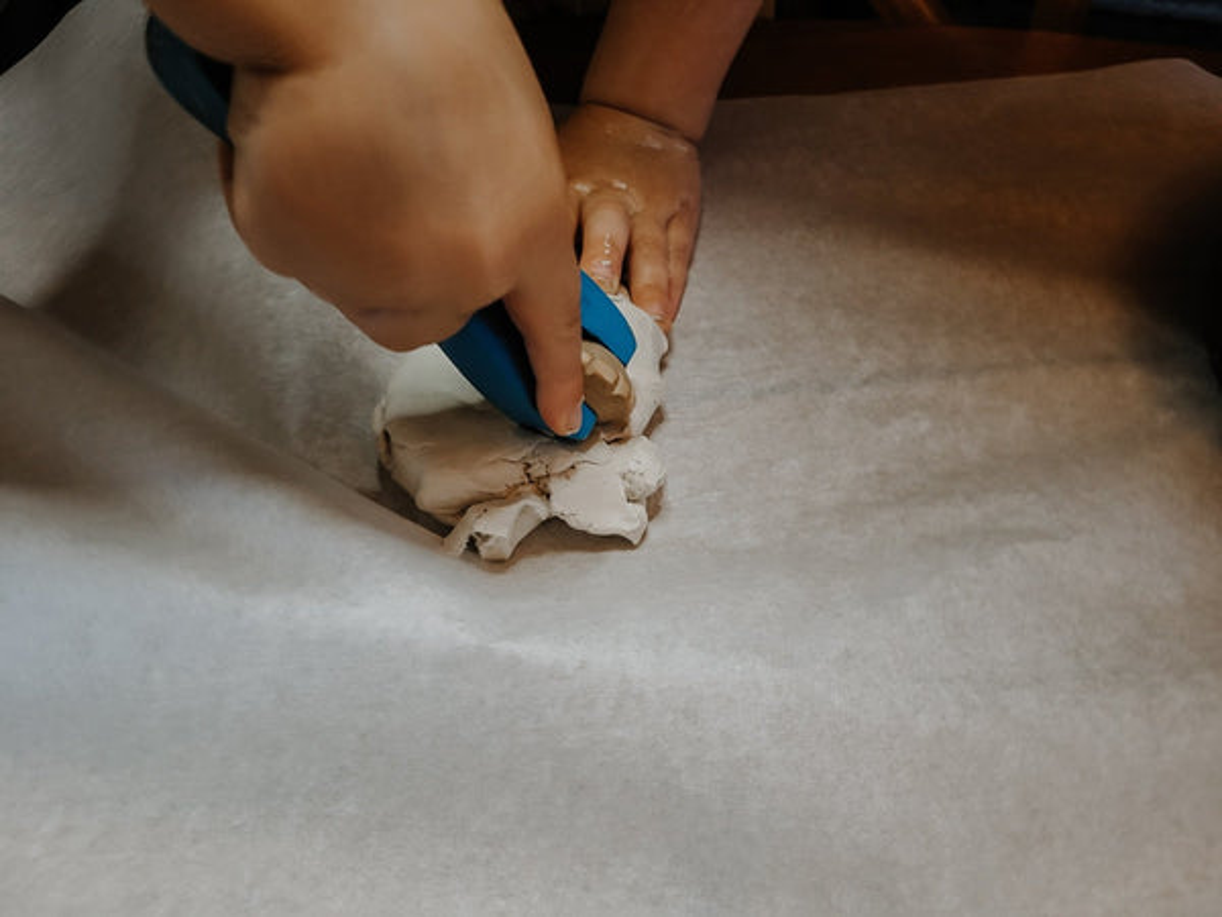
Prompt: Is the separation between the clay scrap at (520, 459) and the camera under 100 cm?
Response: yes

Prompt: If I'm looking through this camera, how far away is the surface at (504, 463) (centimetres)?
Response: 64.9

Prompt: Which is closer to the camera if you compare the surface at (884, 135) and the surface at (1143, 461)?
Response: surface at (1143, 461)

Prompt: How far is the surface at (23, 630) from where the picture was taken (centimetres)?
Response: 56.5

